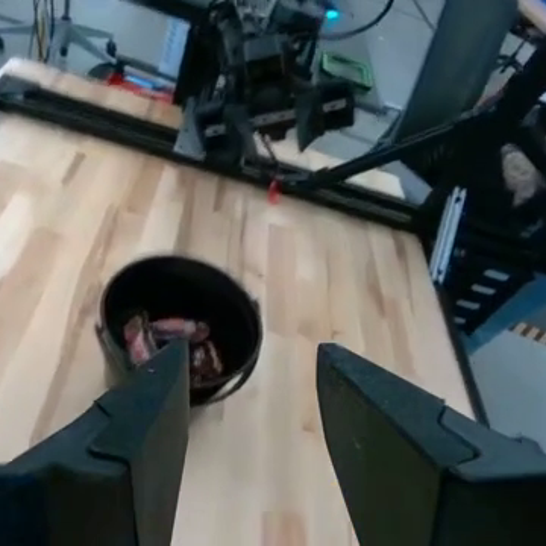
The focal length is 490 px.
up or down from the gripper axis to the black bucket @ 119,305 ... down
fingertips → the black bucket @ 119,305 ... 36.7 cm
